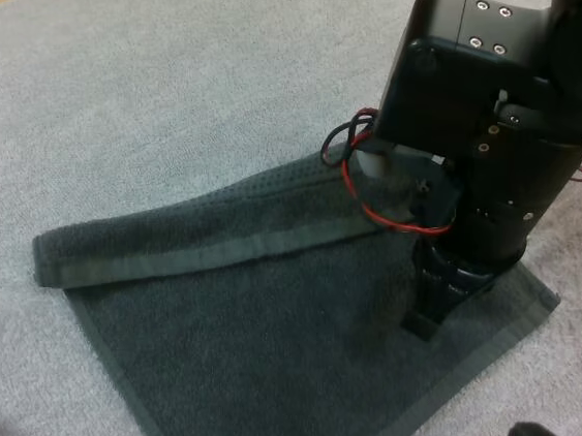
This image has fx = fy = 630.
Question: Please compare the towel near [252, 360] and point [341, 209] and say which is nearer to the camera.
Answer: That's the towel near [252, 360].

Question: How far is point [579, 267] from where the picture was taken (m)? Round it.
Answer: Depth: 0.39 metres.

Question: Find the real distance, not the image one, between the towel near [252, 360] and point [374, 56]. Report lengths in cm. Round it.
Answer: I get 25 centimetres.

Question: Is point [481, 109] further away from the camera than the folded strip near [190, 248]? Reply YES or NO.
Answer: NO

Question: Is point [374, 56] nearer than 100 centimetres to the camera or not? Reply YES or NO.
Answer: YES

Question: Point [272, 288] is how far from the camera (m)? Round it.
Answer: Looks like 0.36 metres.

